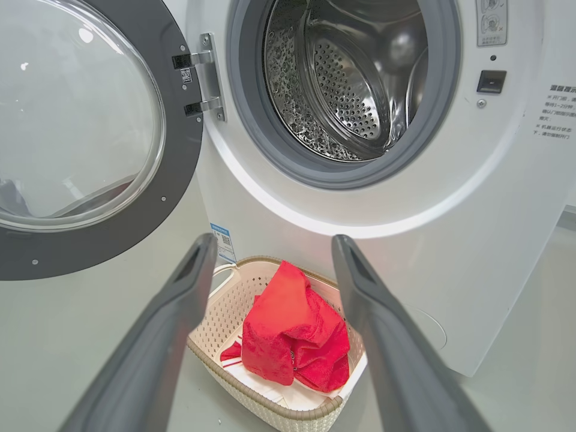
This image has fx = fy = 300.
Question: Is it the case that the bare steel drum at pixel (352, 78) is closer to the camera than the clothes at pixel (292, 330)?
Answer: No

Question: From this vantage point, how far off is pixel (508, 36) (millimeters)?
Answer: 285 mm

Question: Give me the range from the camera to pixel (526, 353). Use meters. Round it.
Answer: 0.54 m

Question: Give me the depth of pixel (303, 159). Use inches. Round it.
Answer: 20 in

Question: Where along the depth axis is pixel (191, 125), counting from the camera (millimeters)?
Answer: 479 mm

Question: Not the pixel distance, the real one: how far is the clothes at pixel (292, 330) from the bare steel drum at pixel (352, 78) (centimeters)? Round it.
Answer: 62 cm

